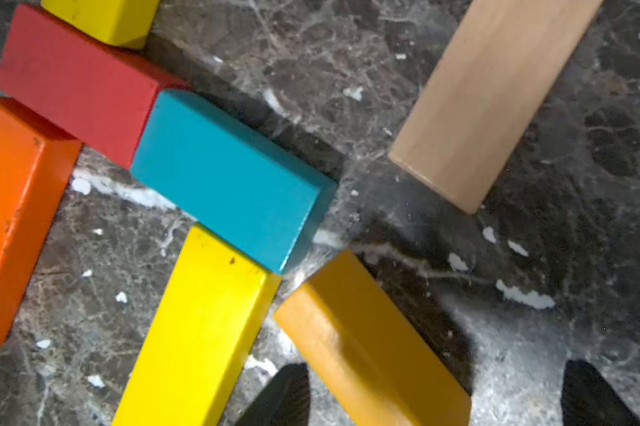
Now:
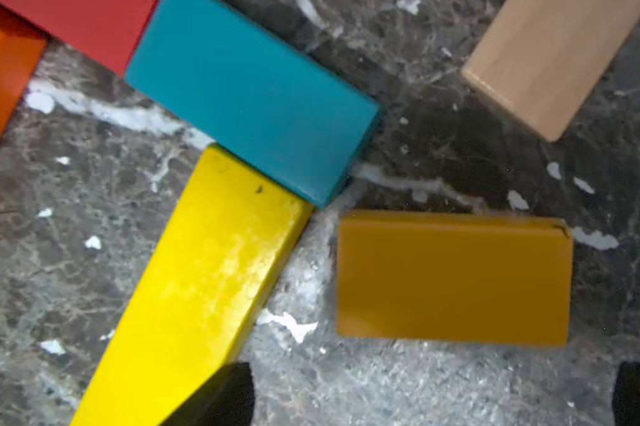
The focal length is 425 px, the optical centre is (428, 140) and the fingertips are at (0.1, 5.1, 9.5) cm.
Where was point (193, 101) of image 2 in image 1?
[180, 189]
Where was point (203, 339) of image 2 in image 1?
[196, 383]
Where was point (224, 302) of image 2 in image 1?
[211, 352]
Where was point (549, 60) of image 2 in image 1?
[462, 142]
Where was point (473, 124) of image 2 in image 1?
[413, 194]
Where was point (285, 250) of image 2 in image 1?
[258, 308]
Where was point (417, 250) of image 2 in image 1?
[359, 312]
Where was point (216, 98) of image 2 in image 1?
[197, 186]
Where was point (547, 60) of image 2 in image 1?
[460, 143]
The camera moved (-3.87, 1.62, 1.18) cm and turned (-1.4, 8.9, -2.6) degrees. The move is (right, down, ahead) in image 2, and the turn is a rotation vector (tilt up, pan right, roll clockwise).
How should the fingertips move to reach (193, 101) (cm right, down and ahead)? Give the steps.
Match in image 1: (180, 189)
Lens distortion: small
Corrected for the turn = (180, 189) rotated by (1.4, -8.9, 2.6) degrees = (81, 169)
Parallax in x = 81 − 193 = -112 px
Pixels from centre = 81 − 428 = -347 px
Depth = (focal length × move right − pixels from centre × move ahead) ÷ parallax = (425 × (-3.87) − (-347) × 1.18) ÷ (-112) = (-1644.75 − (-409.46)) ÷ (-112) = -1235.29 ÷ (-112) = 11.0 cm
Right of the camera = (x − centre x) × depth ÷ focal length = (193 − 428) × 11.0 ÷ 425 = -6.1 cm
Down from the camera = (y − centre y) × depth ÷ focal length = (101 − 140) × 11.0 ÷ 425 = -1.0 cm
Offset = (right, down, depth) − fingertips = (-6.1, -1.0, 11.0) − (0.1, 5.1, 9.5) = (-6.2, -6.1, 1.5) cm
Between the fingers? no
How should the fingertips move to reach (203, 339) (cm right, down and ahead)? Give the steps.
Match in image 1: (196, 383)
Lens distortion: small
Corrected for the turn = (196, 383) rotated by (1.4, -8.9, 2.6) degrees = (94, 381)
Parallax in x = 94 − 203 = -109 px
Pixels from centre = 94 − 428 = -334 px
Depth = (focal length × move right − pixels from centre × move ahead) ÷ parallax = (425 × (-3.87) − (-334) × 1.18) ÷ (-109) = (-1644.75 − (-394.12)) ÷ (-109) = -1250.63 ÷ (-109) = 11.5 cm
Right of the camera ≈ -6.1 cm
Down from the camera ≈ 5.0 cm
Offset = (right, down, depth) − fingertips = (-6.1, 5.0, 11.5) − (0.1, 5.1, 9.5) = (-6.2, -0.1, 2.0) cm
Between the fingers? no
